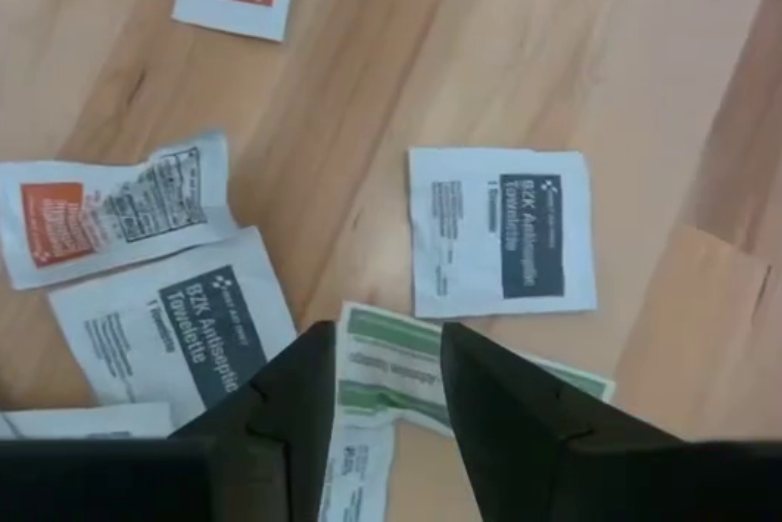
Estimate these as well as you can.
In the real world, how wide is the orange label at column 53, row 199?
13 mm

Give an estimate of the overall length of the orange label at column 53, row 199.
20 mm

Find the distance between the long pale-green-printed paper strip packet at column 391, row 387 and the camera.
138 mm

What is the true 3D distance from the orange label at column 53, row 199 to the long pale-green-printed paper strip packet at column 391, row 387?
104 mm

